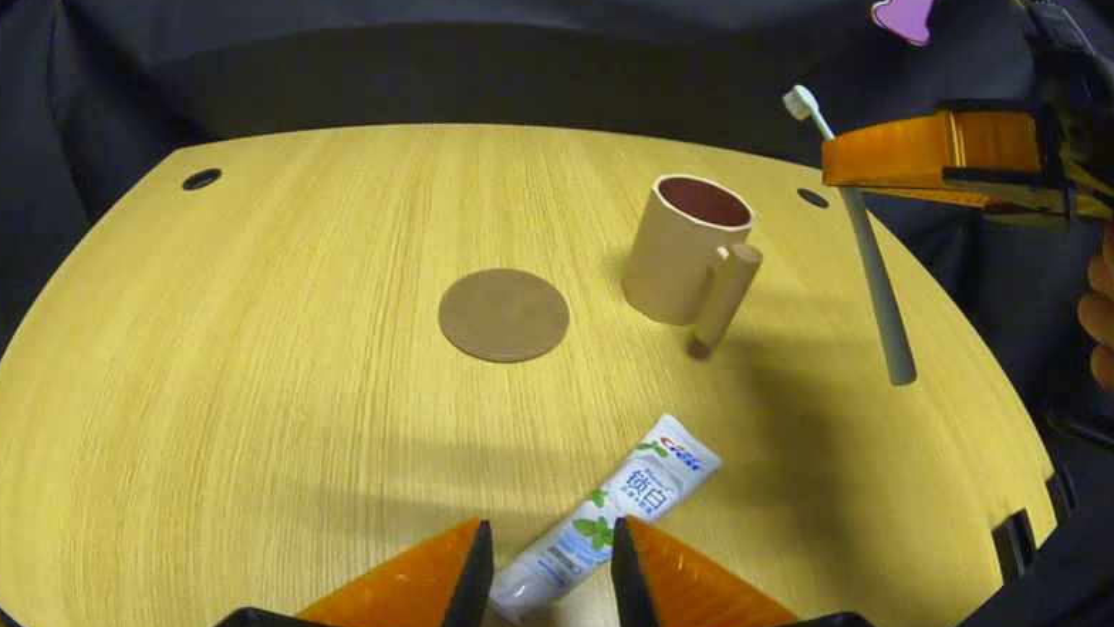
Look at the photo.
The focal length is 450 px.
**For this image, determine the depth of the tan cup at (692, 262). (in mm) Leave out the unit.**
322

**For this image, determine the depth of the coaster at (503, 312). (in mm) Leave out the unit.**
352

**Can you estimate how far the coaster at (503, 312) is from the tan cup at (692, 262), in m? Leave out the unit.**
0.151

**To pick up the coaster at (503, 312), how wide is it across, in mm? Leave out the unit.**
100

